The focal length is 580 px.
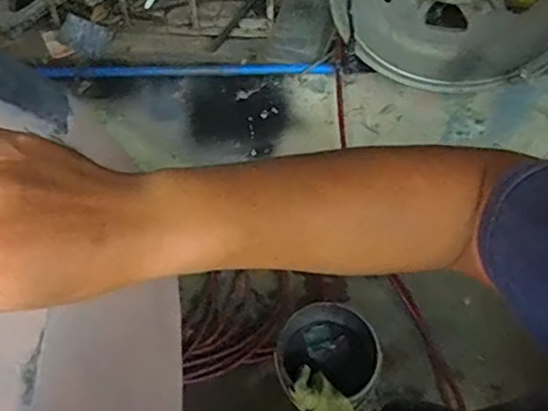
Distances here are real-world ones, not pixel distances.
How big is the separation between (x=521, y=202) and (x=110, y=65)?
3.310ft

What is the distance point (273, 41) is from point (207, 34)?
0.145 metres

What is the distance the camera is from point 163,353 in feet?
1.772

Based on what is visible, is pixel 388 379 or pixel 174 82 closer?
pixel 174 82

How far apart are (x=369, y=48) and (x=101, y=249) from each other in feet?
2.792

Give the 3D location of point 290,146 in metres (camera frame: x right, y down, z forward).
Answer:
(0.037, -0.151, 1.451)

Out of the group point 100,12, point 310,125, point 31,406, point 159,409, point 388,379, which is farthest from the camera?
point 388,379

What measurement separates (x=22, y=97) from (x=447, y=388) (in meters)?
1.399

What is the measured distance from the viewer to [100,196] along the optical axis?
29.7 cm

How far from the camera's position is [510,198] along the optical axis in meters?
0.372

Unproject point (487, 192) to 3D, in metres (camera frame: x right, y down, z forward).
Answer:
(0.134, -0.010, 0.379)

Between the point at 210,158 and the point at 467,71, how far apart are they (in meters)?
0.646

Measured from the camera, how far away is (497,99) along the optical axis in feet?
4.083

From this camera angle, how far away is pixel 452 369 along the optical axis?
5.267 ft

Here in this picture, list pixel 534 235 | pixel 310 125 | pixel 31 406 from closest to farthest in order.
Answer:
pixel 534 235, pixel 31 406, pixel 310 125

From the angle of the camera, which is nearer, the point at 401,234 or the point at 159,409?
the point at 401,234

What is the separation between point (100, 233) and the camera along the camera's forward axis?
292mm

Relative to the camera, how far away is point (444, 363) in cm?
160.9

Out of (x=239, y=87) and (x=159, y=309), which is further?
(x=239, y=87)

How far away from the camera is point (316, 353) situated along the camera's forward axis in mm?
1516

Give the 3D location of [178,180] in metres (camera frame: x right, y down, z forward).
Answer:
(-0.053, -0.014, 0.318)

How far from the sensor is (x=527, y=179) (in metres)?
0.371

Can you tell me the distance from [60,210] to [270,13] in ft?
3.210
